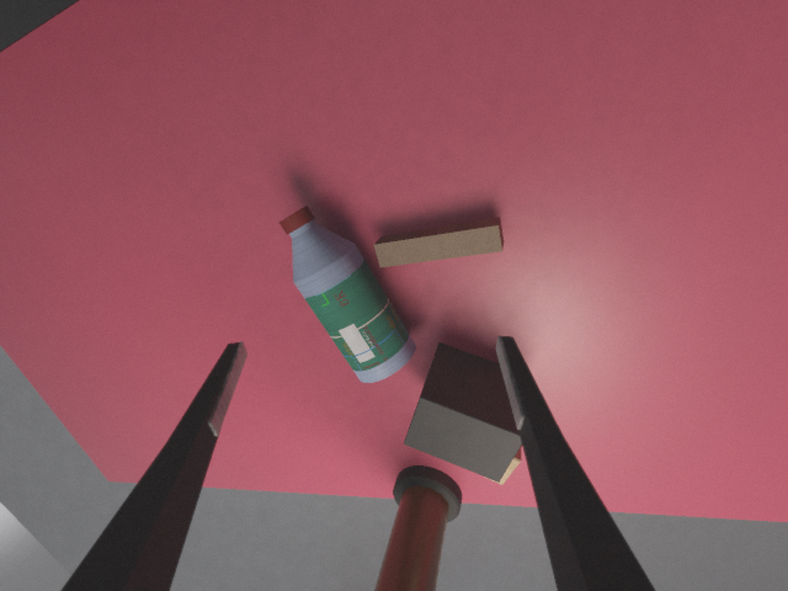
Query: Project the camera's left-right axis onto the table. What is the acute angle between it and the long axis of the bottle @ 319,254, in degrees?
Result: 59
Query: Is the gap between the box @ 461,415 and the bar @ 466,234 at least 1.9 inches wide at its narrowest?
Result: Yes.
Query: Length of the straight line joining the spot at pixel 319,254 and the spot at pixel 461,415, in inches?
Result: 7.4
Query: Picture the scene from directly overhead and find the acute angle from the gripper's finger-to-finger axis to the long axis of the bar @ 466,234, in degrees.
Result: 14
